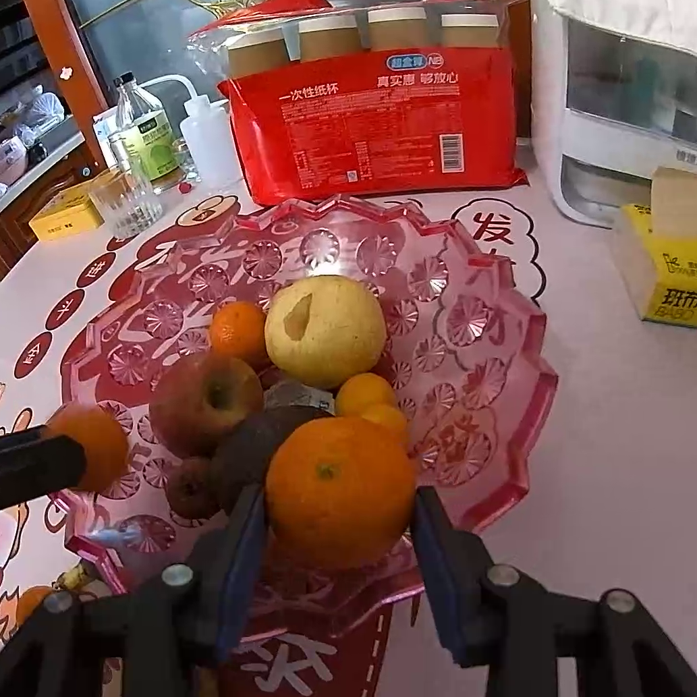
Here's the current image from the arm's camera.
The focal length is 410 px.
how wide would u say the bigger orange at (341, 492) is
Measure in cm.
4.1 cm
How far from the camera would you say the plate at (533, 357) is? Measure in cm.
17.0 cm
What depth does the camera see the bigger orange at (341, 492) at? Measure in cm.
10.3 cm
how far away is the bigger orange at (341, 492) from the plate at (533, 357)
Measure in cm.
11.6 cm
